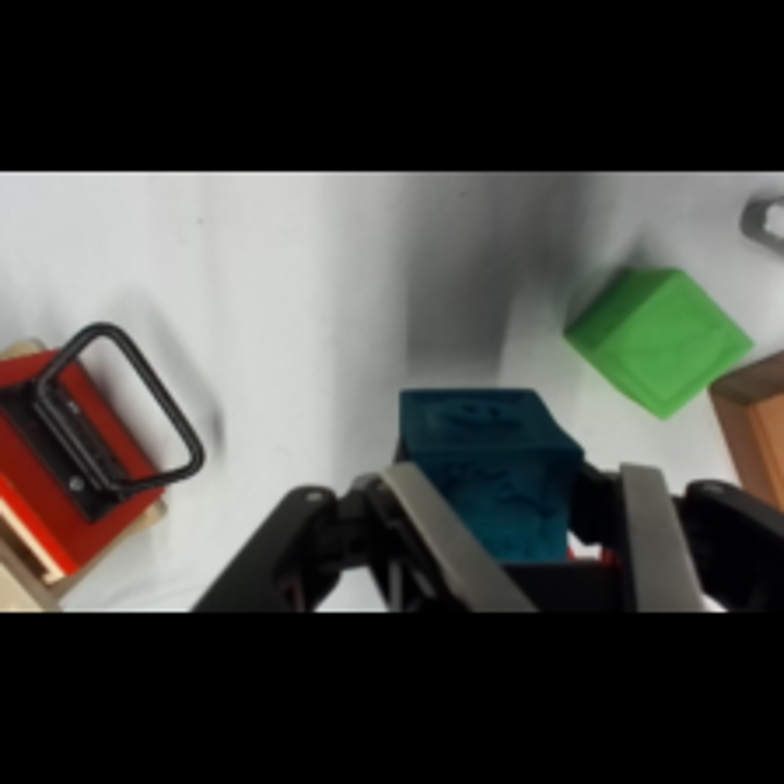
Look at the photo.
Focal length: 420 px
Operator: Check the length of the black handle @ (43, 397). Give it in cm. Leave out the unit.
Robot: 9.4
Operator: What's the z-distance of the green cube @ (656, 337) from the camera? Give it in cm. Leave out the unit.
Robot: 20.9
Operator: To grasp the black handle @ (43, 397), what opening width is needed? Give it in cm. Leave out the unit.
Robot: 6.3
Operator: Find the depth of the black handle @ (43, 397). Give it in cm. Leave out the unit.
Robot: 23.5
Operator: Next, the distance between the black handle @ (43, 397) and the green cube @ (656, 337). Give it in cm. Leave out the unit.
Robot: 32.6
